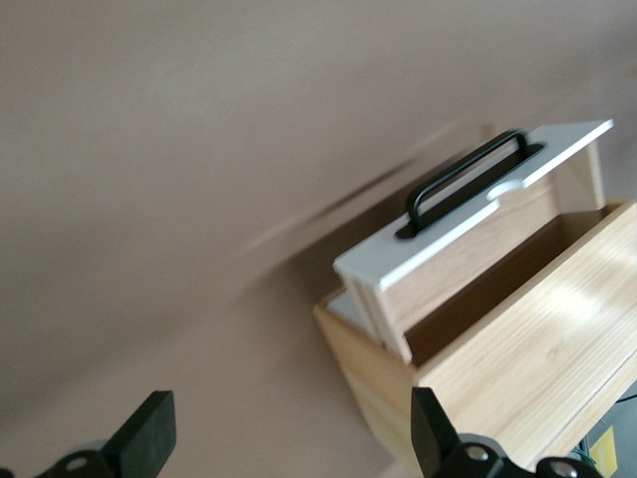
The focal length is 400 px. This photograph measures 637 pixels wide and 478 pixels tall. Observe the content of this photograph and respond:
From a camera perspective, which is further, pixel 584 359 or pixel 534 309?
pixel 584 359

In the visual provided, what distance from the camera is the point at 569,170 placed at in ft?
1.555

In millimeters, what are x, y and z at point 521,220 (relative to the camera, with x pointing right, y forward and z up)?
(248, 485, 23)

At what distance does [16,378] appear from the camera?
14.95 inches

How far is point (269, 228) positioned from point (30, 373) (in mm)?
279

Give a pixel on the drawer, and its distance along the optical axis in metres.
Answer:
[471, 198], 0.379 metres

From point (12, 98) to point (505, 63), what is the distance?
61.3 cm

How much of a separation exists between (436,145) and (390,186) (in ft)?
0.309

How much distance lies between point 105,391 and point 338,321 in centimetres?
26.2

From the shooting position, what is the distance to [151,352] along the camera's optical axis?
0.434 metres

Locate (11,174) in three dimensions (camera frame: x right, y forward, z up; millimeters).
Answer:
(-270, 351, 56)

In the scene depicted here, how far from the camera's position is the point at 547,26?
622mm

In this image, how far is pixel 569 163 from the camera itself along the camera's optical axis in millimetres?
469

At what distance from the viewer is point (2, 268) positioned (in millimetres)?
360

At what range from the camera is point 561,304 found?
1.351 ft

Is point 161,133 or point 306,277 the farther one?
point 306,277

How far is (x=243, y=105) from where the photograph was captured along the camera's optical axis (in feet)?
1.418

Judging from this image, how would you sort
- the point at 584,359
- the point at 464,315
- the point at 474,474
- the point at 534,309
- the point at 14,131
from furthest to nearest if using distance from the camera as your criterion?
1. the point at 584,359
2. the point at 464,315
3. the point at 534,309
4. the point at 14,131
5. the point at 474,474
